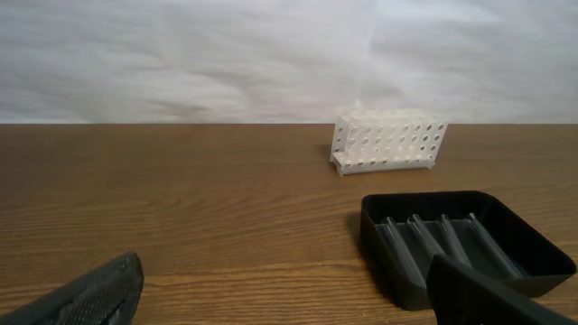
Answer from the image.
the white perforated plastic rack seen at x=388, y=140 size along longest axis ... 7 in
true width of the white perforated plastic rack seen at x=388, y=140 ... 4 in
